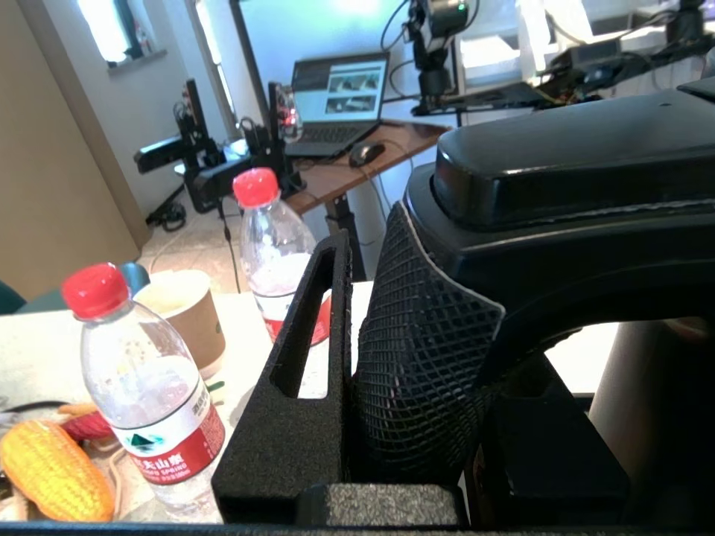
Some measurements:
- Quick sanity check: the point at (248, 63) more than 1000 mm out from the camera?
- yes
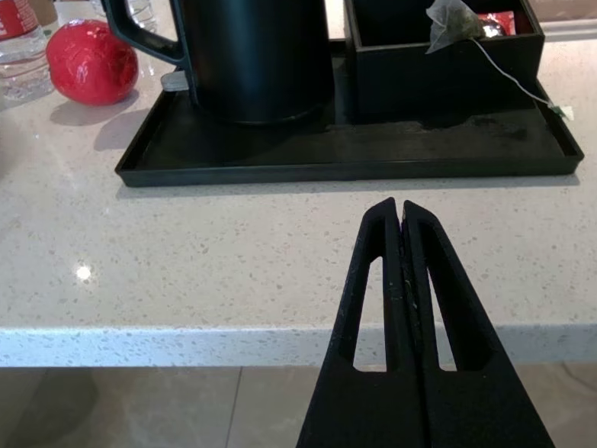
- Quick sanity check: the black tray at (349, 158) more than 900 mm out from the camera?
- no
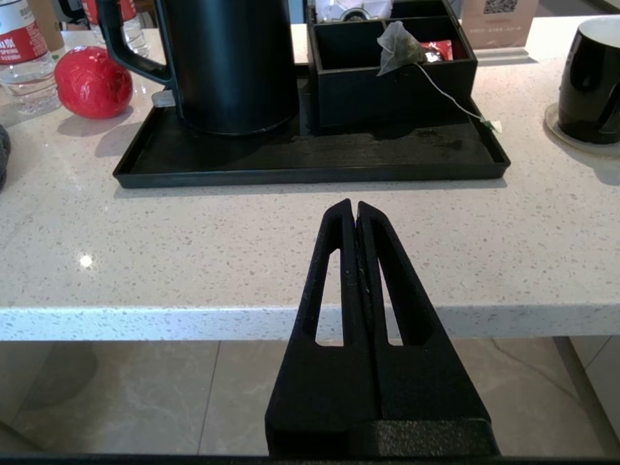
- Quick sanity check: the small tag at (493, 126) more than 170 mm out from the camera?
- yes
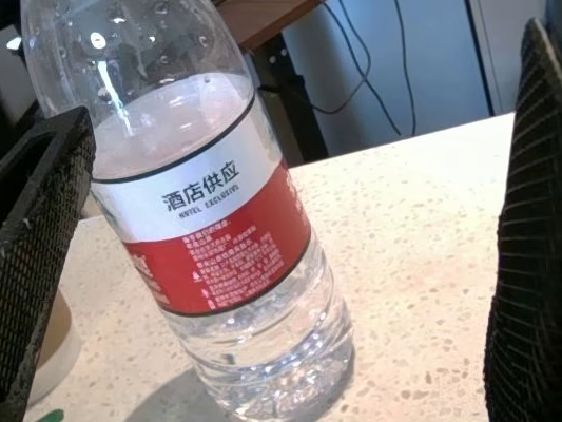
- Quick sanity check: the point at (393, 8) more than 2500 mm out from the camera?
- no
